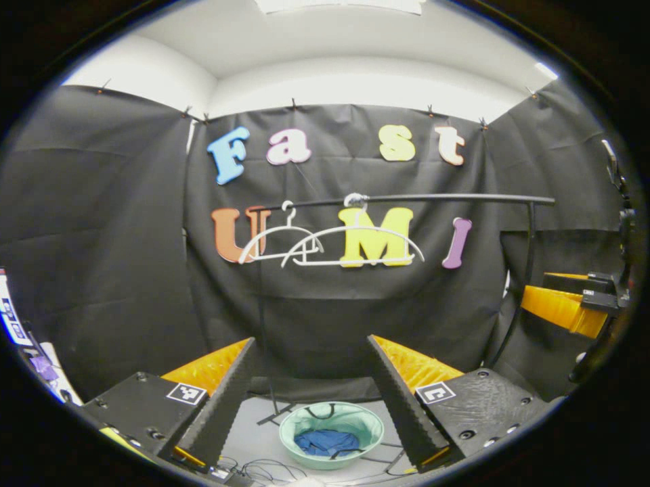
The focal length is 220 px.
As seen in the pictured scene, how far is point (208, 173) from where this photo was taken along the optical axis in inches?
36.90

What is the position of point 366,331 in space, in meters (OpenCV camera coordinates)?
(0.203, 0.478, 0.944)

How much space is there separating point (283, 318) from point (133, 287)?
0.710 m

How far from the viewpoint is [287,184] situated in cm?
94.6

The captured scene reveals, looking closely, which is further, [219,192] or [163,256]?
[219,192]

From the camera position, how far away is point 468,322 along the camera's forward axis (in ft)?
2.838

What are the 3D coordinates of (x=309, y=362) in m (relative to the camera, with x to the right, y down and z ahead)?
(-0.075, 0.692, 0.955)

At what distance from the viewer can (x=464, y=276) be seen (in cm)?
86.6

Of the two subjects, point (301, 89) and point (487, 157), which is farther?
point (301, 89)

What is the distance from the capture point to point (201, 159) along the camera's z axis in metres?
0.919

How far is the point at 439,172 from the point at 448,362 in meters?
1.162

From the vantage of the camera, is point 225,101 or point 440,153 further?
point 225,101

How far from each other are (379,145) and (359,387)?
1.422 meters

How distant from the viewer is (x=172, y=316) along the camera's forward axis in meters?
0.772

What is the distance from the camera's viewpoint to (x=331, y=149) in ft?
3.068

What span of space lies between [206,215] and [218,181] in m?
0.199

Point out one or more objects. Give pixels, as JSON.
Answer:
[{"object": "blue clothes", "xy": [326, 442]}, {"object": "rail", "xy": [424, 196]}, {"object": "hamper", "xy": [295, 433]}]

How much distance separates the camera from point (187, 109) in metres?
0.793
